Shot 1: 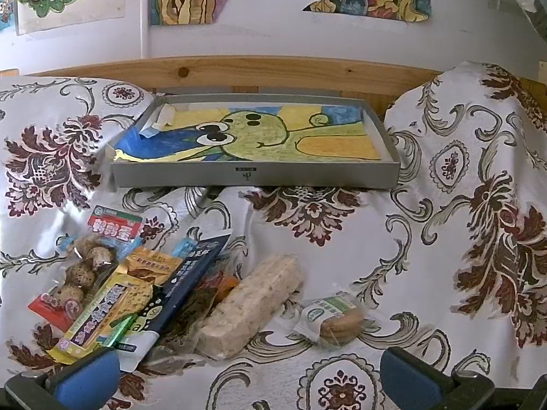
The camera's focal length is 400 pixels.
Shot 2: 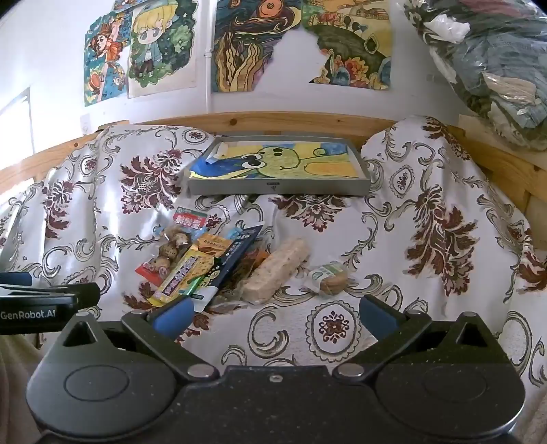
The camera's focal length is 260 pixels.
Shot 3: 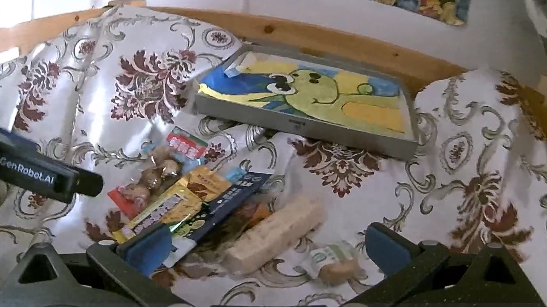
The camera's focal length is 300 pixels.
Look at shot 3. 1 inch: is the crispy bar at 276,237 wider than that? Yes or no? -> Yes
